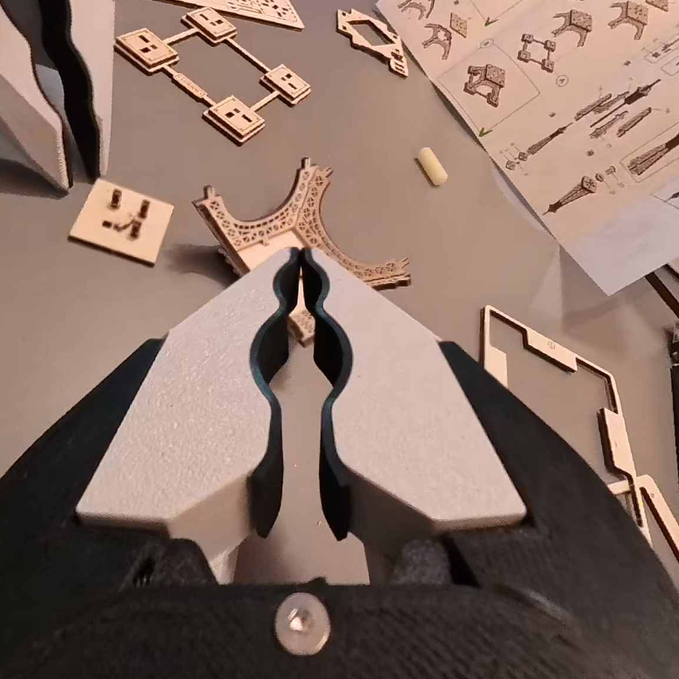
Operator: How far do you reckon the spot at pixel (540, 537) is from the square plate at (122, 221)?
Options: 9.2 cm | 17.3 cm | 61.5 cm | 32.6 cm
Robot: 17.3 cm
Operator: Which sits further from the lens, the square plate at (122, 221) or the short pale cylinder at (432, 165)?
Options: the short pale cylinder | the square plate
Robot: the short pale cylinder
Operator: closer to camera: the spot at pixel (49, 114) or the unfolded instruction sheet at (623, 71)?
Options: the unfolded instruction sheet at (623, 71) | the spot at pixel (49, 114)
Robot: the spot at pixel (49, 114)
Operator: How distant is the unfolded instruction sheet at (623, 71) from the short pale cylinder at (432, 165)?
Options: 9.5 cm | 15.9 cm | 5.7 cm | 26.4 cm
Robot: 15.9 cm
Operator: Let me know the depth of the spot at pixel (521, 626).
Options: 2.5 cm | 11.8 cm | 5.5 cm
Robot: 5.5 cm
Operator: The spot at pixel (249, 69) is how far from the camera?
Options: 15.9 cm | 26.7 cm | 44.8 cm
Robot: 26.7 cm
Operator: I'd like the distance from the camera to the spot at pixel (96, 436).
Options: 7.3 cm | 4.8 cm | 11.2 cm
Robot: 7.3 cm
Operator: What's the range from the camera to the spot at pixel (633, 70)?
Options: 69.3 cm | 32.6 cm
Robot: 32.6 cm
